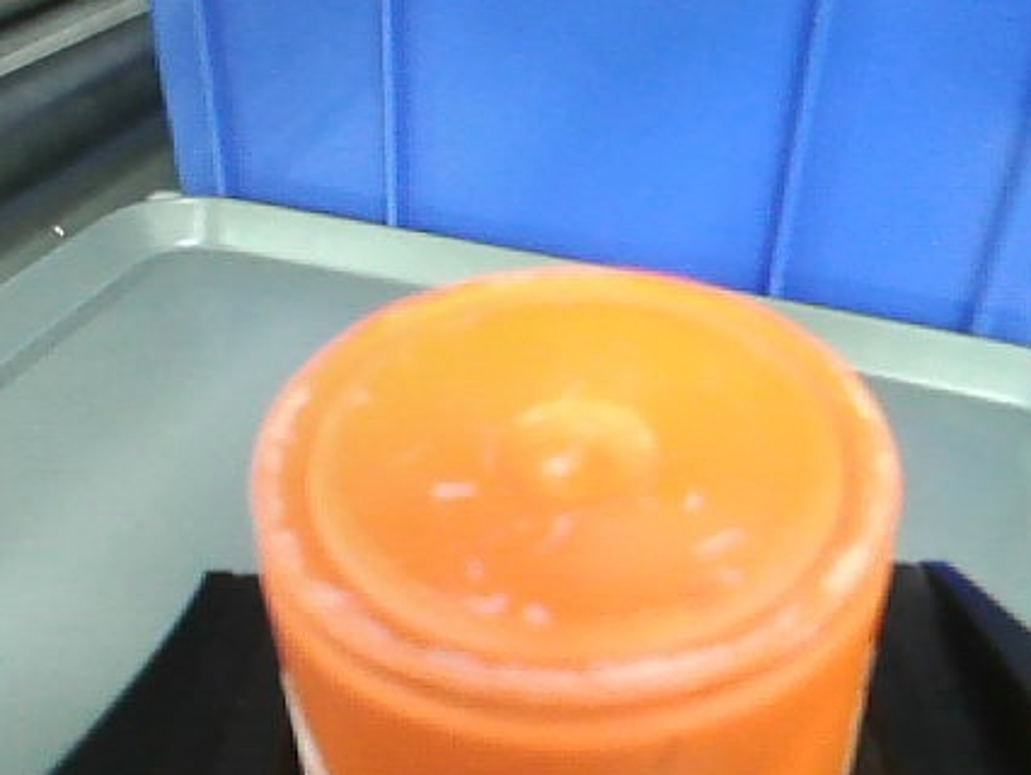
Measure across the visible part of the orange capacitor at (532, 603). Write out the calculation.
Real span ≈ 4.0 cm
Edges: (265, 603), (884, 603)
Span in pixels = 884 - 265 = 619 px
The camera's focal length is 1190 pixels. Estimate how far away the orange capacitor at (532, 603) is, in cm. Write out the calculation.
Distance from the camera = focal length * real span / span in pixels = 1190 * 4.0 / 619 = 7.7 cm
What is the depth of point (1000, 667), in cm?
8.8
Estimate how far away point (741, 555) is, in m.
0.076
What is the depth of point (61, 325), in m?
0.390
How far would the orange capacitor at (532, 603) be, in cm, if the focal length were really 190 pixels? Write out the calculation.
Distance from the camera = focal length * real span / span in pixels = 190 * 4.0 / 619 = 1.2 cm
